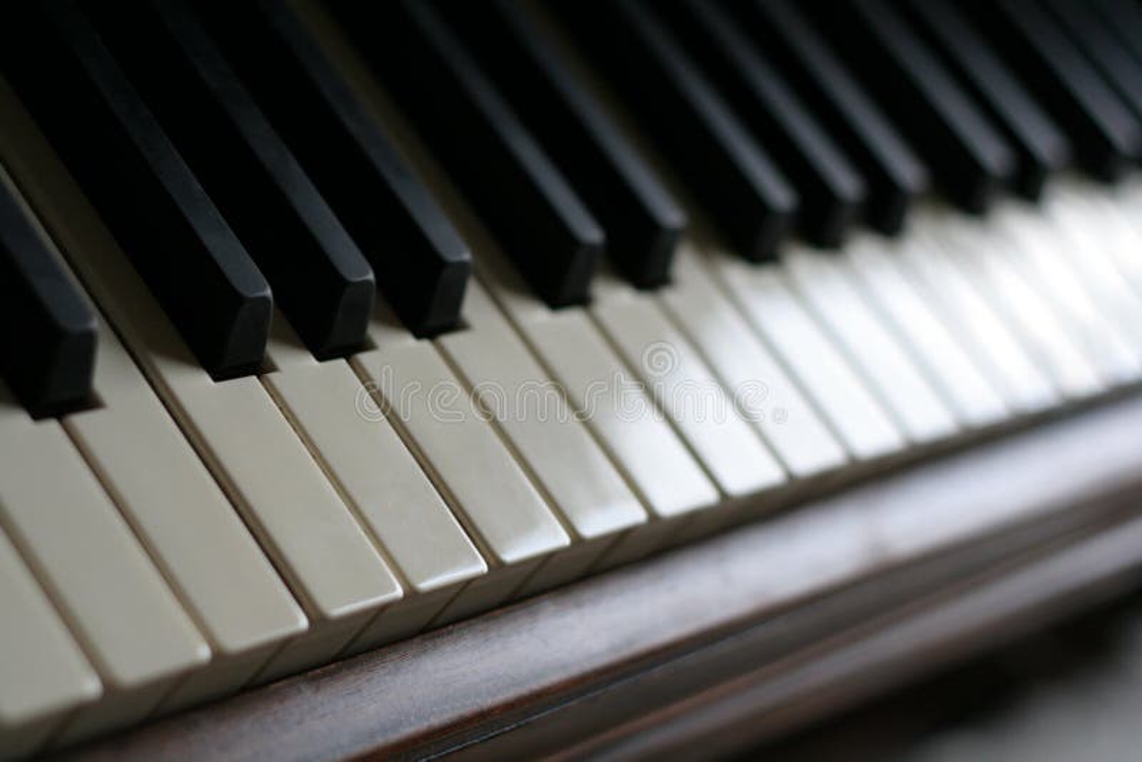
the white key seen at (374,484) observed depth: 35.5 centimeters
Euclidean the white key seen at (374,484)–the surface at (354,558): 1.7 centimeters
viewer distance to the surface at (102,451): 33.3 centimeters
